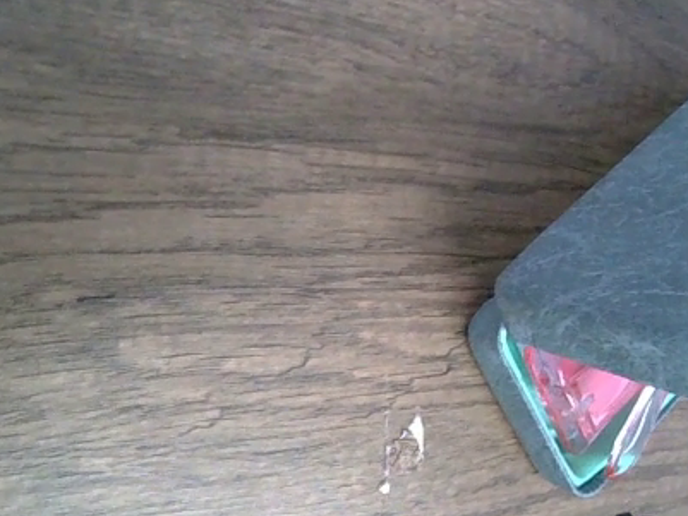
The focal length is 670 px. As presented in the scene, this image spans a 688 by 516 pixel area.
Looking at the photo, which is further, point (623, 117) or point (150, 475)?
point (623, 117)

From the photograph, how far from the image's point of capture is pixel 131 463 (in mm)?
152

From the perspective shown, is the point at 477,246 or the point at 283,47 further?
the point at 477,246

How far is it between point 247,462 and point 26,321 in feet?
0.20

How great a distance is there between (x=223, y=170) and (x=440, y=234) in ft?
0.21

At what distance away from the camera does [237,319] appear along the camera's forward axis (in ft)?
0.54

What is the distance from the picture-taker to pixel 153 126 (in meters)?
0.16

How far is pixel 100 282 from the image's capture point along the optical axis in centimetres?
15.0

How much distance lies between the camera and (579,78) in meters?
0.22

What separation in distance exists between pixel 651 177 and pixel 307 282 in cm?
9.5

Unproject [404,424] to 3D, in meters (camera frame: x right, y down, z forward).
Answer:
(0.017, 0.047, 0.185)

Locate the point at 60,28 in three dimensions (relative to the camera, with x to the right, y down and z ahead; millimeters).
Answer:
(-60, -49, 148)

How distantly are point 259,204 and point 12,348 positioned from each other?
0.06 m

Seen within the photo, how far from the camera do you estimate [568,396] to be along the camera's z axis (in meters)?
0.19

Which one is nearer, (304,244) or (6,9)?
(6,9)

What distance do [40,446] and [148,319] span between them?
0.04m

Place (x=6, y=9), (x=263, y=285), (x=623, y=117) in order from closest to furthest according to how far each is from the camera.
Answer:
(x=6, y=9), (x=263, y=285), (x=623, y=117)

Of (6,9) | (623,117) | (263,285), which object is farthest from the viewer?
(623,117)

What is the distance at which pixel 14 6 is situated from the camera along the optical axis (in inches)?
5.67

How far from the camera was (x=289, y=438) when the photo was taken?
0.17m

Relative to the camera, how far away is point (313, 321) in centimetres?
17.3

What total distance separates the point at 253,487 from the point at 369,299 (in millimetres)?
57

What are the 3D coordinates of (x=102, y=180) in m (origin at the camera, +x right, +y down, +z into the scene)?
(-0.053, -0.017, 0.151)
